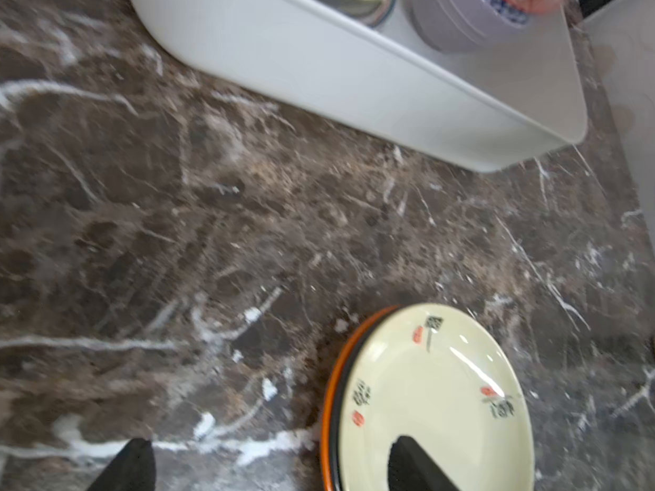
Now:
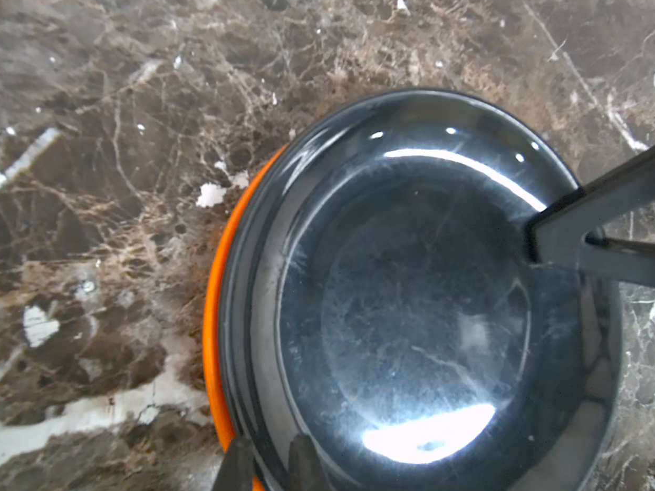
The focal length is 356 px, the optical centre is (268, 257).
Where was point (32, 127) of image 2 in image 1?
[271, 286]
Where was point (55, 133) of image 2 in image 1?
[279, 290]
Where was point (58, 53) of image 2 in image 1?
[282, 250]
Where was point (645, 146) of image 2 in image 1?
[573, 307]
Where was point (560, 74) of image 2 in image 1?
[518, 260]
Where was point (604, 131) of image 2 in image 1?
[545, 297]
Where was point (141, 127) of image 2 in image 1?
[313, 288]
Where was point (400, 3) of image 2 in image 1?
[431, 220]
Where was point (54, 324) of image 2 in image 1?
[274, 389]
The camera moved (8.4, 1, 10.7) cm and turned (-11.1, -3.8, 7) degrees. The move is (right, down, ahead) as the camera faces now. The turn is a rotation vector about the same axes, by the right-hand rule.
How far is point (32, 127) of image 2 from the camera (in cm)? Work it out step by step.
Same point in image 1: (271, 286)
Lens distortion: small, but non-square pixels can throw off triangulation
Depth by eye ~ 10.4 cm
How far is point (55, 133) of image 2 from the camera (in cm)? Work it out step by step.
Same point in image 1: (279, 290)
Lens distortion: small, but non-square pixels can throw off triangulation
Depth by eye ~ 10.6 cm
